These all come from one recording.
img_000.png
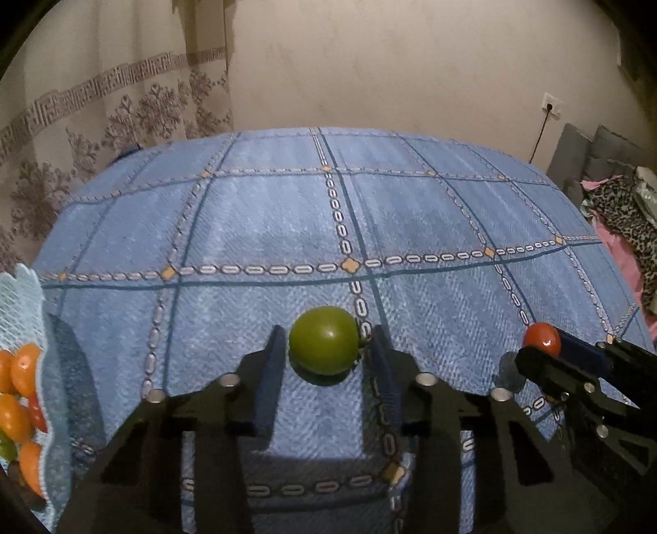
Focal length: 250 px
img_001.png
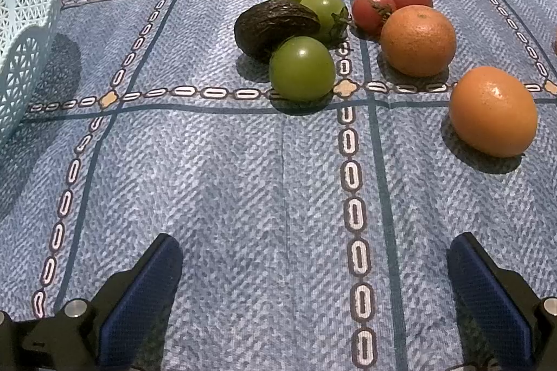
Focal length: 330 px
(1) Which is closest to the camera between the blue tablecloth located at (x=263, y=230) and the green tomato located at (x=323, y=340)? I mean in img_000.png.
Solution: the green tomato
